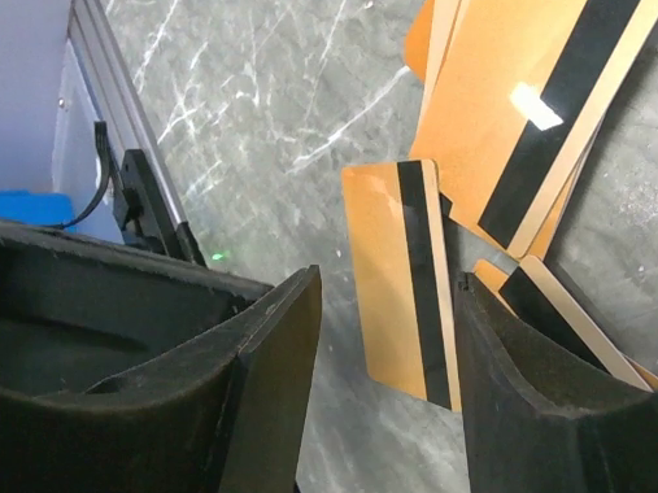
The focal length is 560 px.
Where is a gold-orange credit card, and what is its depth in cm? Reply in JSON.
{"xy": [389, 191], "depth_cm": 19.7}
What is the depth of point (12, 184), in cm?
61.0
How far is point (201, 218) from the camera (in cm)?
34.1
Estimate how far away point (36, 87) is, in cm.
54.6
